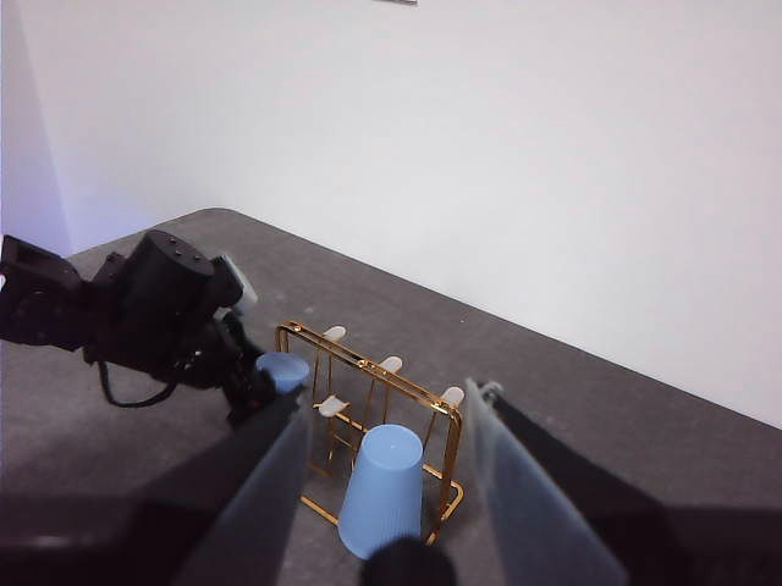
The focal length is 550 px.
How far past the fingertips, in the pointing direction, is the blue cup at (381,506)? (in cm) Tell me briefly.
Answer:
27.0 cm or so.
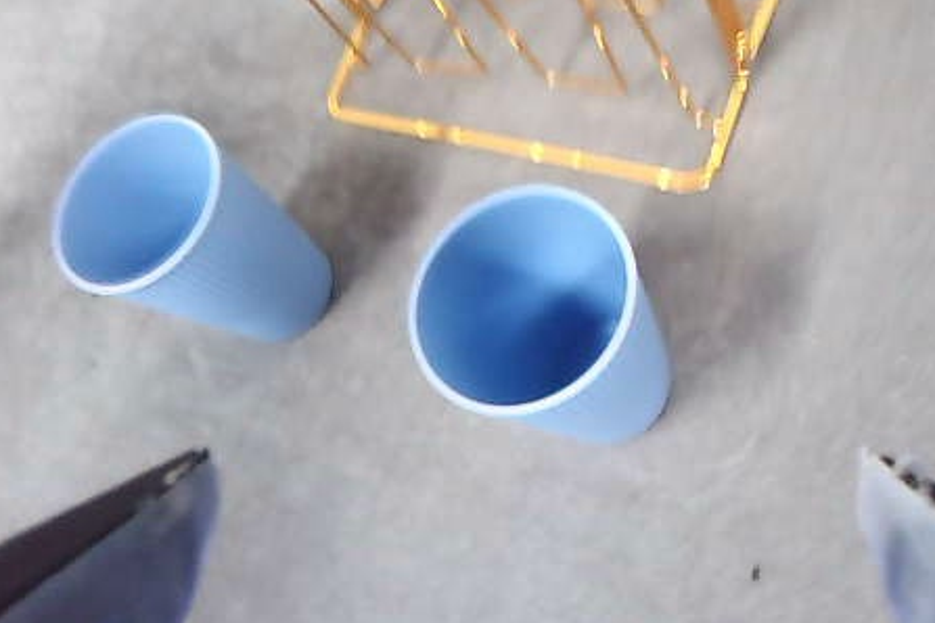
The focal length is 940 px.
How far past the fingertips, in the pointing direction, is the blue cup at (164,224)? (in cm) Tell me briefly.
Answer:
31.5 cm or so.
